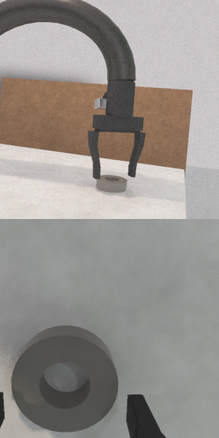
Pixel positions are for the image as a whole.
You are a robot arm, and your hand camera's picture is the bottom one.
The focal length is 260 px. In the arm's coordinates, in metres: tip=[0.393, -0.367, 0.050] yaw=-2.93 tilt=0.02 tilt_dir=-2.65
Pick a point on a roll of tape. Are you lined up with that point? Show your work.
Roll of tape: at (54, 401)
Going straight down, the gripper lands at: (67, 383)
Error right in the picture ≈ -0.007 m
Error up in the picture ≈ -0.006 m
Picture right, in the arm's axes = (cos(yaw), sin(yaw)) = (cos(-2.93), sin(-2.93)) = (-0.978, -0.210)
Picture up, in the arm's axes = (-sin(yaw), cos(yaw)) = (0.210, -0.978)
Move = error right · picture right + error up · picture up = -0.007 · (-0.978, -0.210) + (-0.006) · (0.210, -0.978) = (0.006, 0.007) m
Target = tip + move = (0.393, -0.367) + (0.006, 0.007) = (0.399, -0.360) m
Distance to move = √(0.006² + 0.007²) = 0.009 m
Lined up (within 0.02 m)? 0.009 < 0.02, so yes
